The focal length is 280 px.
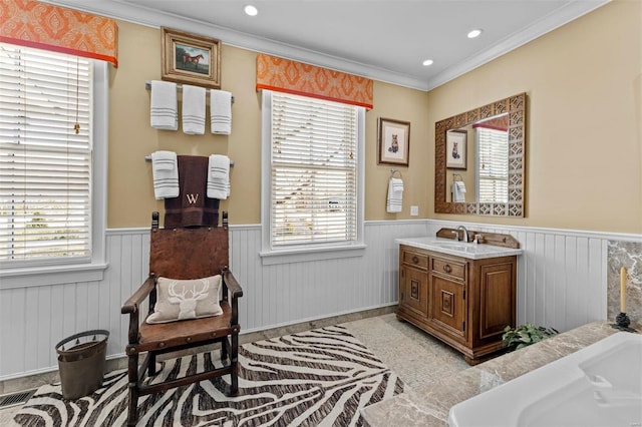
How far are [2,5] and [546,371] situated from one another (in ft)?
12.4

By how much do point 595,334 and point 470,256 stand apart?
812 millimetres

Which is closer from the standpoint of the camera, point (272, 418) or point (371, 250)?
point (272, 418)

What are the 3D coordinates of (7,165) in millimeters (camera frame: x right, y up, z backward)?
(-2137, 325, -1896)

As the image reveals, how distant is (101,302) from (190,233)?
2.69 ft

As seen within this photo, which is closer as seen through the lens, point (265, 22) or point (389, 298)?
point (265, 22)

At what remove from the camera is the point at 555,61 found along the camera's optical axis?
2232 mm

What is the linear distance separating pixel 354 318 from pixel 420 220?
145 cm

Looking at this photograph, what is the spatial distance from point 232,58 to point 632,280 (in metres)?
3.45

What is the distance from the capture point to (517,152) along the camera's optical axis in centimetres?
249

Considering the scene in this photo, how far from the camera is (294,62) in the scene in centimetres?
271

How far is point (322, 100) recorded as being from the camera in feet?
9.47

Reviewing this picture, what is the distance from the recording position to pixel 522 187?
2455 mm

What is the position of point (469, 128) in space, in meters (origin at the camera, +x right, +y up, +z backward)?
(1.57, 0.89, -2.93)

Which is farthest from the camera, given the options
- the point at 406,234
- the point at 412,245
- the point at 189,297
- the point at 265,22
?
the point at 406,234

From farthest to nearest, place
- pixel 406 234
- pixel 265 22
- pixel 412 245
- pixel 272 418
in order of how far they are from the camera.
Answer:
pixel 406 234 → pixel 412 245 → pixel 265 22 → pixel 272 418

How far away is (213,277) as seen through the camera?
2.14 m

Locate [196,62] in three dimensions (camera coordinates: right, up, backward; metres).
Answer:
(-1.06, 1.28, -2.36)

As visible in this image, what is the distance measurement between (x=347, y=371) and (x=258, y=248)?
1.30 m

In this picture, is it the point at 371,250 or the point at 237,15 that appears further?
the point at 371,250

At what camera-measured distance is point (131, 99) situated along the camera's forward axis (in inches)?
86.7

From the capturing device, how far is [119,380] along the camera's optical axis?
2.03 m

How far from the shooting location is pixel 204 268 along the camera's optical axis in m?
2.24
